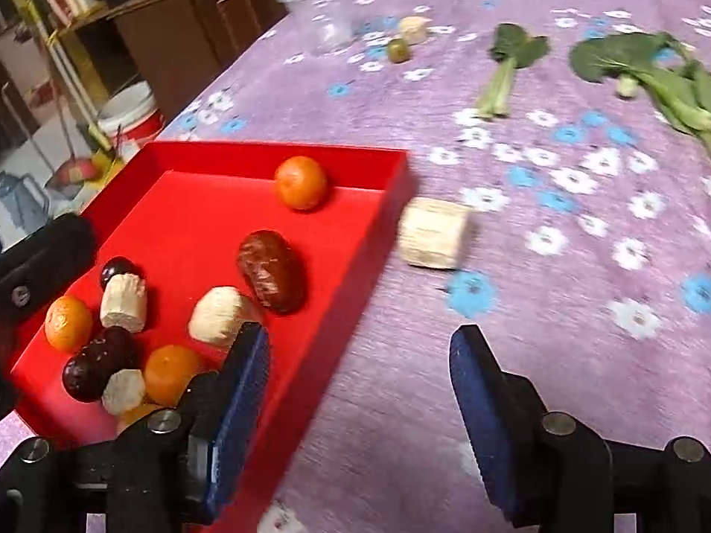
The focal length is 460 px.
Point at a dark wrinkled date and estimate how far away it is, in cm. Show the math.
Location: (271, 267)
Edges: (250, 234), (296, 309)
Size in pixels = √((296 - 250)² + (309 - 234)²) = 88 px
Real size ≈ 4.8 cm
Distance = focal length × real size / size in pixels = 460 × 4.8 / 88 = 25.1 cm
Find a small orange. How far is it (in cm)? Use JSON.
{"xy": [68, 318], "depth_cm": 23.5}
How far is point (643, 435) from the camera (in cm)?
14.5
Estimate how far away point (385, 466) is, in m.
0.169
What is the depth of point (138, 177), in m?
0.351
